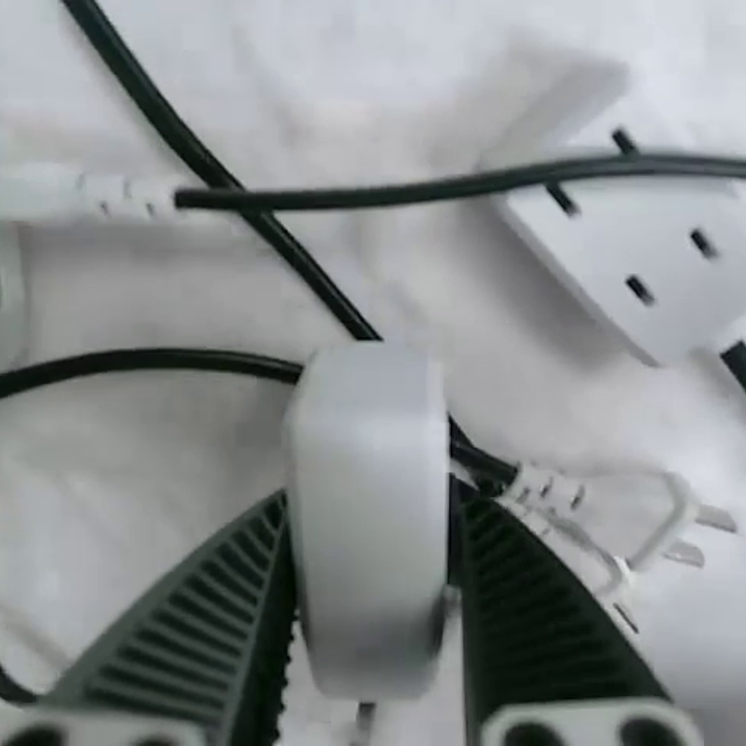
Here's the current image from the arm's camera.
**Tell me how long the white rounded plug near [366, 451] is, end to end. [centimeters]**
The object referred to as the white rounded plug near [366, 451] is roughly 5.9 cm long.

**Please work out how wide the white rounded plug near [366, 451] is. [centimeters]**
The white rounded plug near [366, 451] has a width of 2.3 cm.

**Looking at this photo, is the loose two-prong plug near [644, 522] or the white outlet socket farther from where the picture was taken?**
Checking the loose two-prong plug near [644, 522] against the white outlet socket, the farther from the camera turns out to be the loose two-prong plug.

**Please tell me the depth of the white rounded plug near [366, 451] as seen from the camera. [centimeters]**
Measured from the camera, the white rounded plug near [366, 451] is 9.8 cm away.

